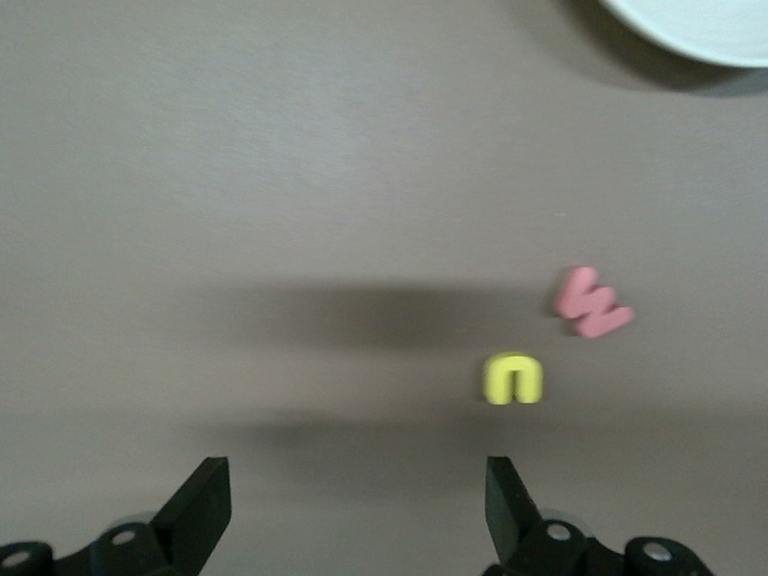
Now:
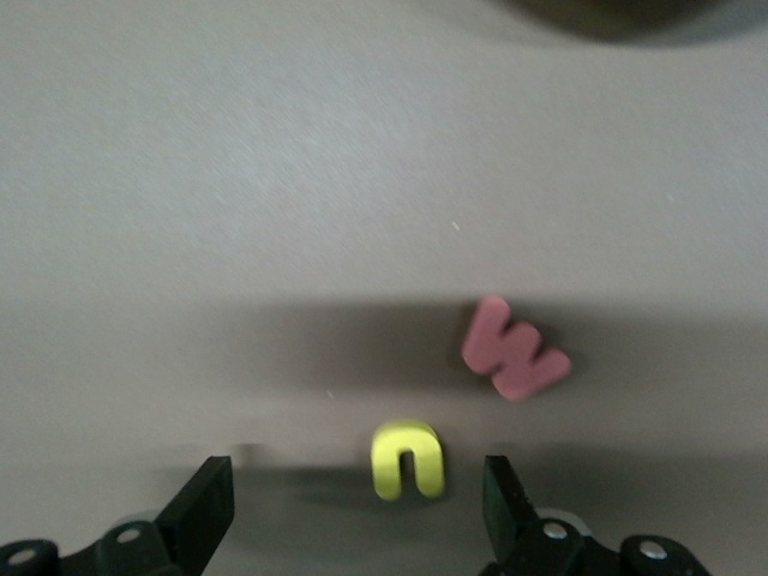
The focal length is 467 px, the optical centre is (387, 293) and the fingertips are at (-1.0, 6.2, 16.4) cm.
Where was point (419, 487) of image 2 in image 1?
[524, 396]
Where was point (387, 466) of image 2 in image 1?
[498, 382]
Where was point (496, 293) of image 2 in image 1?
[586, 263]
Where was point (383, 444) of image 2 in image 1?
[495, 368]
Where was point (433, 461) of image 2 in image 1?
[536, 378]
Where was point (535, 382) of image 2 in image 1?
[608, 326]
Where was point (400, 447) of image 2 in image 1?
[509, 369]
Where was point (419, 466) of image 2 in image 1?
[525, 381]
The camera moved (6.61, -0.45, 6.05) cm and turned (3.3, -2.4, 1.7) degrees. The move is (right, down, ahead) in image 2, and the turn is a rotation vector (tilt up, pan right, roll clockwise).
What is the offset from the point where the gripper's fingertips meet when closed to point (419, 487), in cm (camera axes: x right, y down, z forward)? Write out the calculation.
Match in image 1: (524, 396)
Lens distortion: small
Without the rotation = (524, 396) rotated by (-3.3, 2.4, -1.7) degrees = (551, 422)
Disparity in x = 551 - 419 = 132 px
Pixels from centre = 551 - 387 = 164 px
Depth = (focal length * move right - pixels from centre * move ahead) / disparity = (467 * 6.61 - 164 * 6.05) / 132 = (3086.87 - 992.2) / 132 = 2094.67 / 132 = 15.9 cm
Right of the camera = (x - centre x) * depth / focal length = (419 - 387) * 15.9 / 467 = 1.1 cm
Down from the camera = (y - centre y) * depth / focal length = (487 - 293) * 15.9 / 467 = 6.6 cm
From the fingertips = (right, down, depth) - fingertips = (1.1, 6.6, 15.9) - (-1.0, 6.2, 16.4) = (2.1, 0.4, -0.5) cm
Between the fingers? maybe
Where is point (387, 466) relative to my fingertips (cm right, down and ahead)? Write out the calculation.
Match in image 1: (498, 382)
Lens distortion: small
Without the rotation = (498, 382) rotated by (-3.3, 2.4, -1.7) degrees = (524, 408)
Disparity in x = 524 - 387 = 137 px
Pixels from centre = 524 - 387 = 137 px
Depth = (focal length * move right - pixels from centre * move ahead) / disparity = (467 * 6.61 - 137 * 6.05) / 137 = (3086.87 - 828.85) / 137 = 2258.02 / 137 = 16.5 cm
Right of the camera = (x - centre x) * depth / focal length = (387 - 387) * 16.5 / 467 = 0.0 cm
Down from the camera = (y - centre y) * depth / focal length = (466 - 293) * 16.5 / 467 = 6.1 cm
From the fingertips = (right, down, depth) - fingertips = (0.0, 6.1, 16.5) - (-1.0, 6.2, 16.4) = (1.0, -0.1, 0.1) cm
Between the fingers? yes
